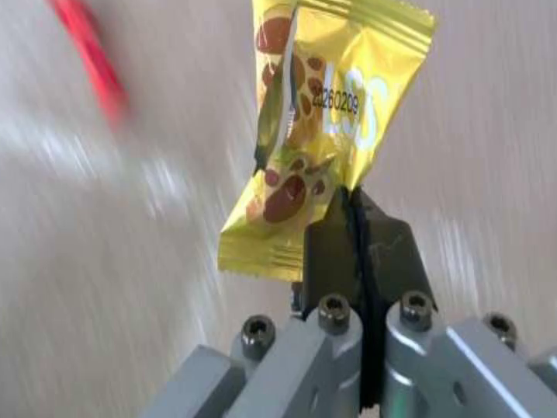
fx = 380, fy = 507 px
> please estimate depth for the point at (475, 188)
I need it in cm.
Roughly 34.4 cm from the viewpoint.
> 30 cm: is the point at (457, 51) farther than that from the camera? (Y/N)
Y
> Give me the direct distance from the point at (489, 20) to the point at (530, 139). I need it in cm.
The distance is about 11.3 cm.
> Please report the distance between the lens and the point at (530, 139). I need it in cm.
33.2 cm from the camera.
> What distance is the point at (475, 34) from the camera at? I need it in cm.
38.5 cm, roughly.
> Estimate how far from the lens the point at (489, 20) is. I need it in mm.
The camera is 382 mm from the point at (489, 20).
